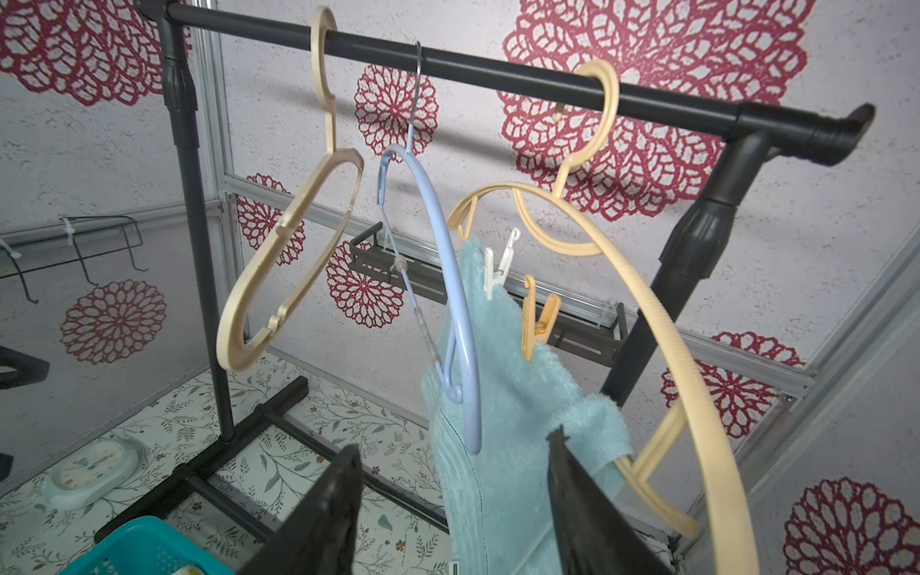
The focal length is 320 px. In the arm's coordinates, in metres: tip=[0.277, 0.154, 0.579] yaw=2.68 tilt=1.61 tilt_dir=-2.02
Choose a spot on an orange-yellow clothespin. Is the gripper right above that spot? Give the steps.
Orange-yellow clothespin: at (534, 330)
Spot straight below the gripper: below the image
Gap right in the image: about 0.069 m
Gap up in the image: about 0.160 m
Image right, in the arm's axes = (cos(yaw), sin(yaw)) = (cos(2.68), sin(2.68)) = (-0.895, 0.445)
Image up, in the arm's axes = (-sin(yaw), cos(yaw)) = (-0.445, -0.895)
Move = gap right * image right + gap up * image up = 0.069 * (-0.895, 0.445) + 0.160 * (-0.445, -0.895) = (-0.133, -0.112) m
Goal = tip + move = (0.277, 0.154) + (-0.133, -0.112) = (0.144, 0.042) m
Distance to move = sqrt((-0.133)^2 + (-0.112)^2) = 0.174 m
Lined up (within 0.02 m)? 0.174 >= 0.02, so no
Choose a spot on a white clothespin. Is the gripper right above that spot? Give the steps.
White clothespin: at (493, 276)
Spot straight below the gripper: below the image
Gap right in the image: about 0.042 m
Gap up in the image: about 0.243 m
Image right, in the arm's axes = (cos(yaw), sin(yaw)) = (cos(2.68), sin(2.68)) = (-0.895, 0.445)
Image up, in the arm's axes = (-sin(yaw), cos(yaw)) = (-0.445, -0.895)
Move = gap right * image right + gap up * image up = 0.042 * (-0.895, 0.445) + 0.243 * (-0.445, -0.895) = (-0.146, -0.199) m
Goal = tip + move = (0.277, 0.154) + (-0.146, -0.199) = (0.131, -0.045) m
Distance to move = sqrt((-0.146)^2 + (-0.199)^2) = 0.247 m
Lined up (within 0.02 m)? 0.247 >= 0.02, so no
